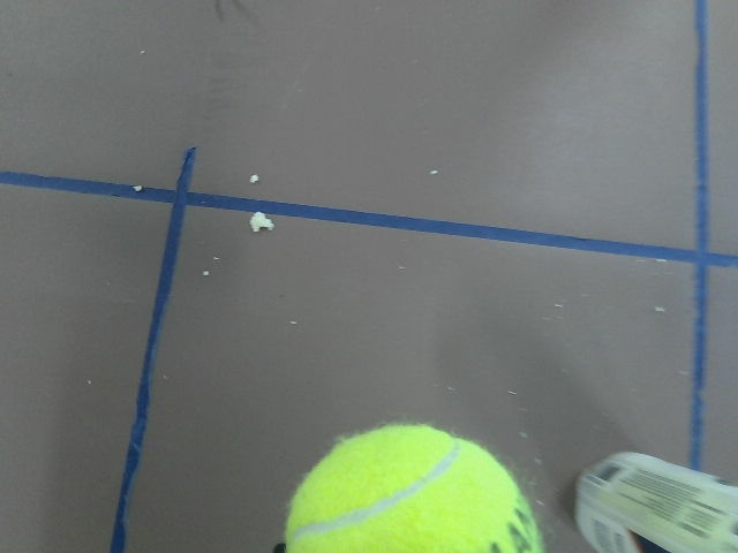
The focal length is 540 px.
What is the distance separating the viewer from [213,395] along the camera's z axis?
38.3 centimetres

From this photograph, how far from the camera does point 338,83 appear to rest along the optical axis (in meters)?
0.422

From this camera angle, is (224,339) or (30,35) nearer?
(224,339)

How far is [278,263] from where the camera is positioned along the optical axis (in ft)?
1.310

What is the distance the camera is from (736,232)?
420 mm

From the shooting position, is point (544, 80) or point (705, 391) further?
point (544, 80)

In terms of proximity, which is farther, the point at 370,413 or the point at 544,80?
the point at 544,80

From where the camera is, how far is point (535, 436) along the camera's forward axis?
39.0 cm

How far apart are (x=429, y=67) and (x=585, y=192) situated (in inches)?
6.23

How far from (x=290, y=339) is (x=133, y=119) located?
209mm

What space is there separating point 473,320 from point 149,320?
9.36 inches

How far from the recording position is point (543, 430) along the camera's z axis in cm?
39.1

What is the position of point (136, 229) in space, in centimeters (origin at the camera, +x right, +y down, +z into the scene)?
(-17.3, -3.7, 39.8)

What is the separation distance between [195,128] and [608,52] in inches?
13.29

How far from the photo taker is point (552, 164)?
421 mm

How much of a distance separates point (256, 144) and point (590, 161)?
262 millimetres

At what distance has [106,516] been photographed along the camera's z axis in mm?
367

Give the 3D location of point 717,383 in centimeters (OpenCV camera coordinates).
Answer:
(26.3, 7.9, 40.1)

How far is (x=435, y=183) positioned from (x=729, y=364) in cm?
26.2

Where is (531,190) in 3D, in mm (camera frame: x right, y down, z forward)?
(126, -69, 417)

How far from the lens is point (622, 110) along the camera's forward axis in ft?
1.411
